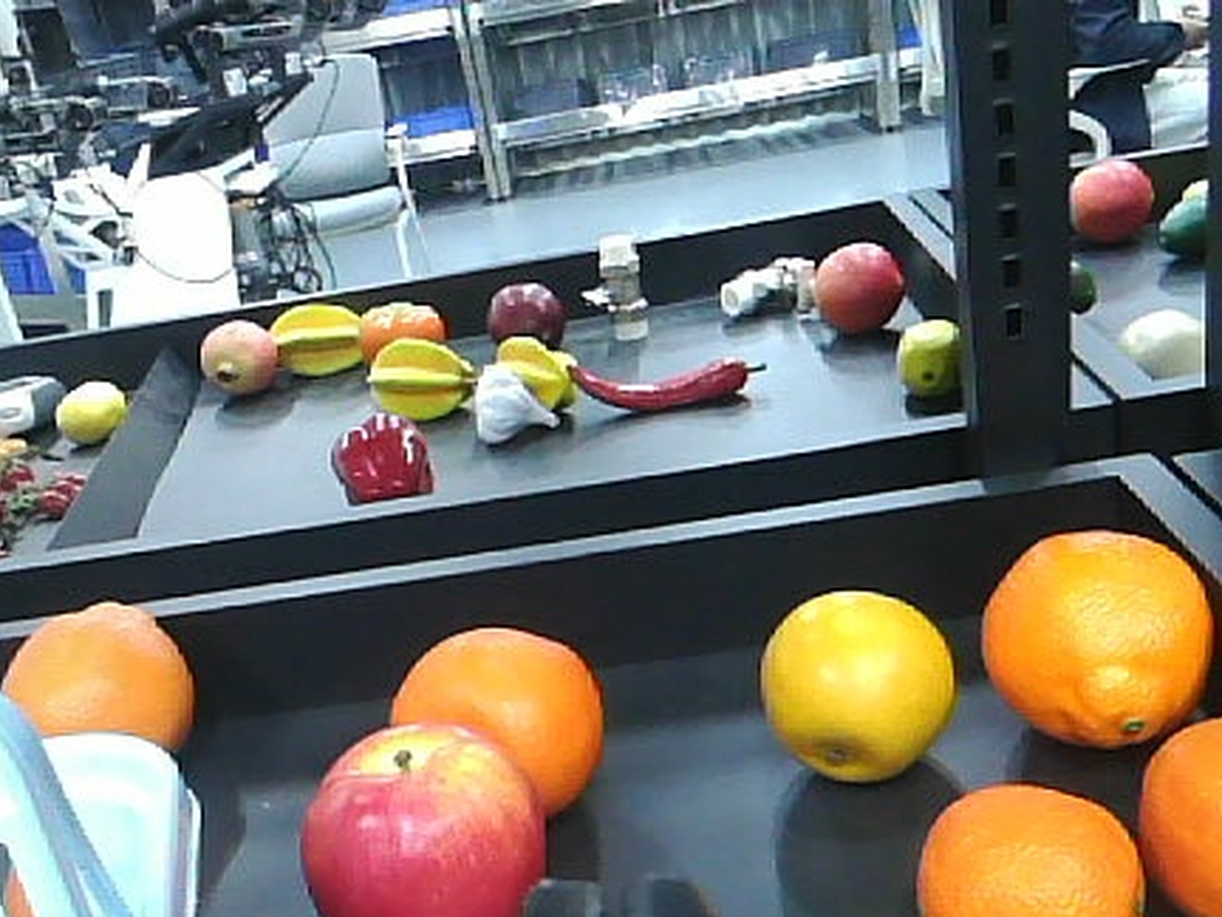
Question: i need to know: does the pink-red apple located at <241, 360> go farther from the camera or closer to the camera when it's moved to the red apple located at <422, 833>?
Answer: closer

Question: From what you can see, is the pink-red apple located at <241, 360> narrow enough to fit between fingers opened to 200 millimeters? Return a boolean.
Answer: true

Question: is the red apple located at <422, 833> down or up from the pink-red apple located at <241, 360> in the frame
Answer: down

